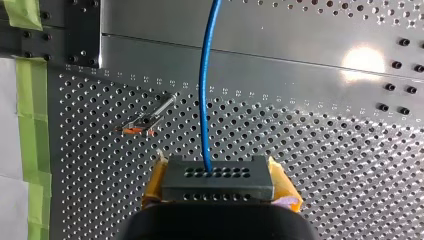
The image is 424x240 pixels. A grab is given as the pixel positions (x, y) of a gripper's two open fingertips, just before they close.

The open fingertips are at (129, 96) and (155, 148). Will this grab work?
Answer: Yes

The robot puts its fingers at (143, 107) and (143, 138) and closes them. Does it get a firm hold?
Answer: Yes

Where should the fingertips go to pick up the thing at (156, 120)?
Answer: [[142, 135], [143, 111]]

